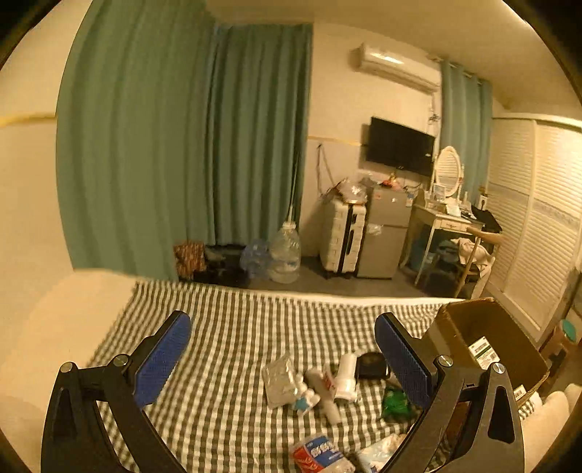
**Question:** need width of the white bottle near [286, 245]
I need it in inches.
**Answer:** approximately 9.1 inches

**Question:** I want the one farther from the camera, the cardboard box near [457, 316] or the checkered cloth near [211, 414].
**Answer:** the cardboard box

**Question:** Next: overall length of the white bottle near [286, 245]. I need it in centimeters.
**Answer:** approximately 47.2 centimeters

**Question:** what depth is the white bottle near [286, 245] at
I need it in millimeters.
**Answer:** approximately 1599 millimeters

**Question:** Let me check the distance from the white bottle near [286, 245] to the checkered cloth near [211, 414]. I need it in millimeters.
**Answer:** approximately 1359 millimeters

